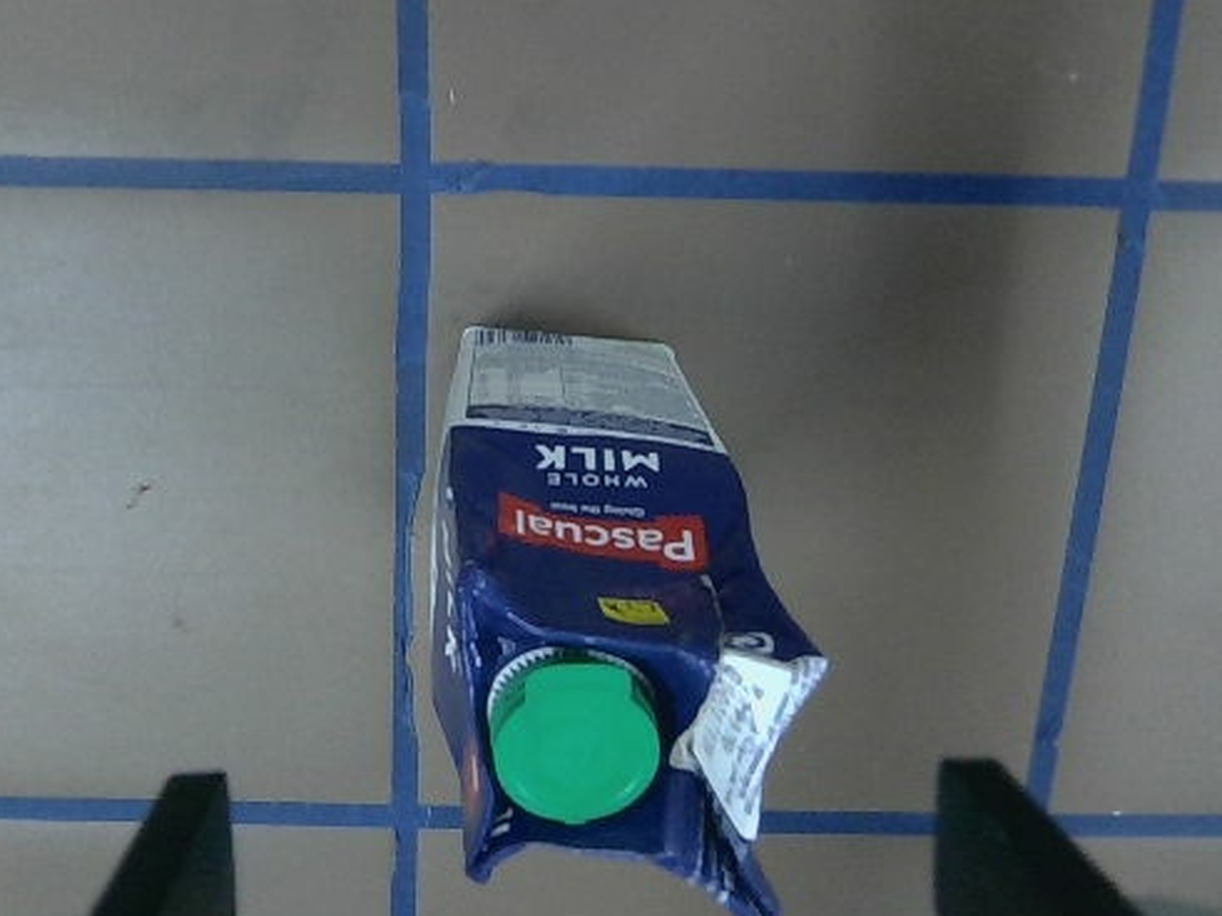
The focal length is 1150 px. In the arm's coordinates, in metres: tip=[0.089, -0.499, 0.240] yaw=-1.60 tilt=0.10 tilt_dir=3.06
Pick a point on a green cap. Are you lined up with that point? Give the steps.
Green cap: pixel (576, 745)
Where the gripper would land: (560, 649)
Offset right in the picture ≈ 0.003 m
Offset up in the picture ≈ -0.019 m
Picture right, in the arm's axes = (cos(yaw), sin(yaw)) = (cos(-1.60), sin(-1.60)) = (-0.029, -1.000)
Picture up, in the arm's axes = (-sin(yaw), cos(yaw)) = (1.000, -0.029)
Move = offset right * picture right + offset up * picture up = 0.003 * (-0.029, -1.000) + (-0.019) * (1.000, -0.029) = (-0.019, -0.002) m
Target = tip + move = (0.089, -0.499) + (-0.019, -0.002) = (0.070, -0.501) m
Distance to move = sqrt((-0.019)^2 + (-0.002)^2) = 0.019 m
Lined up (within 0.02 m)? 0.019 < 0.02, so yes
